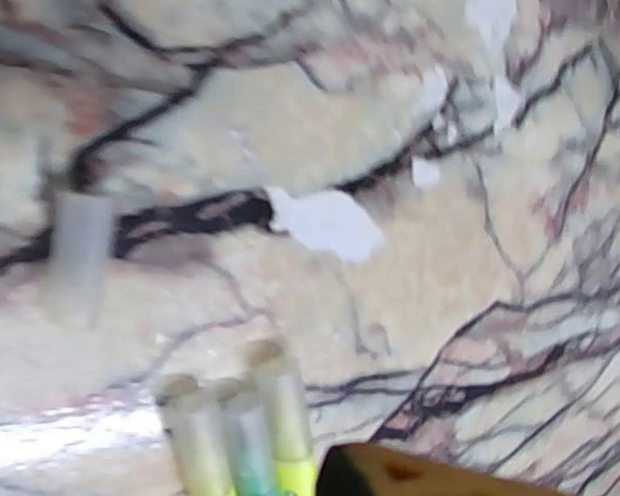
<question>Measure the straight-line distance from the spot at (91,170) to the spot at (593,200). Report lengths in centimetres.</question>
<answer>25.9</answer>
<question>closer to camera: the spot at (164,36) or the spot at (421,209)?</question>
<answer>spot at (164,36)</answer>
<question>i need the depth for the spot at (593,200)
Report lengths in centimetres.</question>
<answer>33.2</answer>
